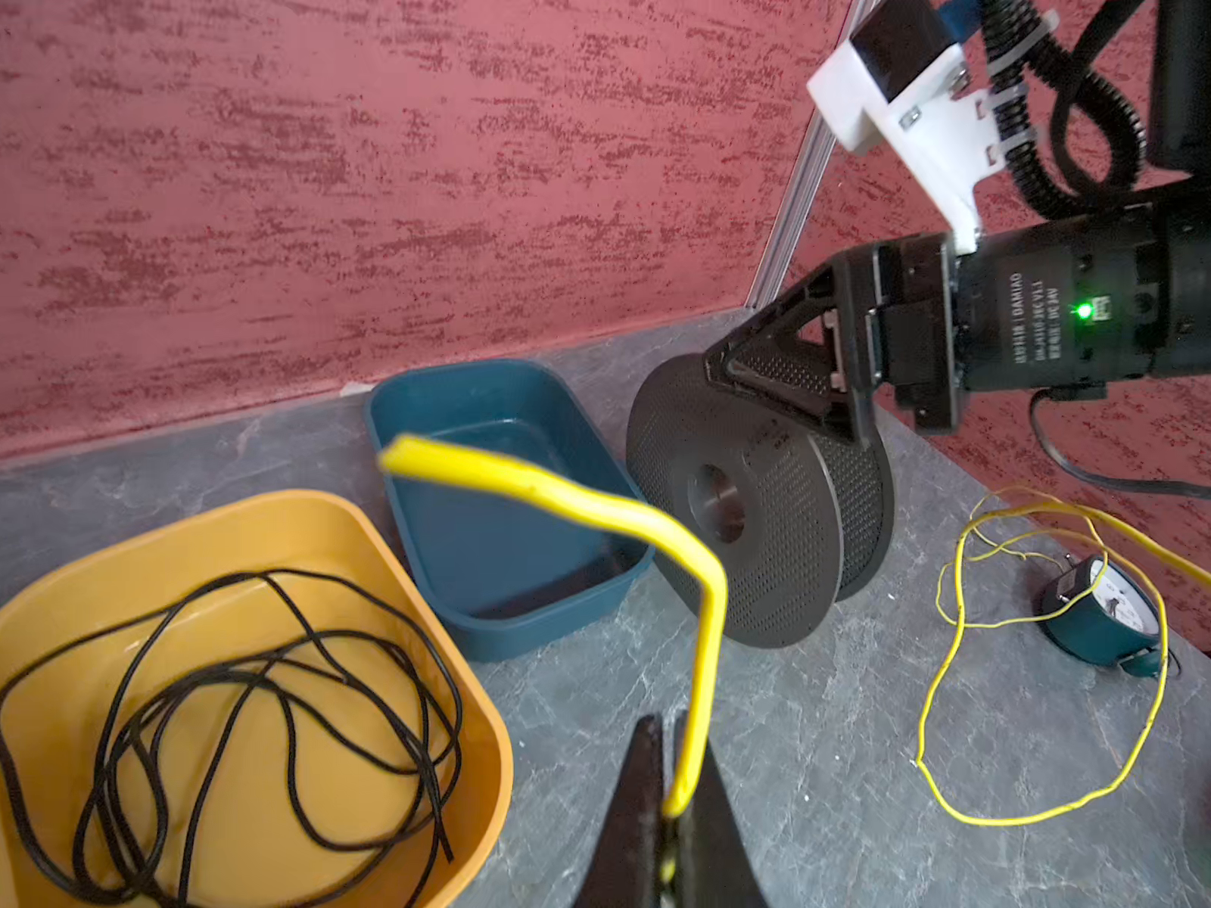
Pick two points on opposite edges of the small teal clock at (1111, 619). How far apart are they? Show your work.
Actual size ≈ 9.6 cm
Opposite edges: (1074, 657), (1143, 588)
Size in the image = √((1143 − 1074)² + (657 − 588)²) = 98 px
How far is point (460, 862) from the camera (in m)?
0.234
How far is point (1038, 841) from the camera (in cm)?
35.4
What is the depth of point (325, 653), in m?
0.297
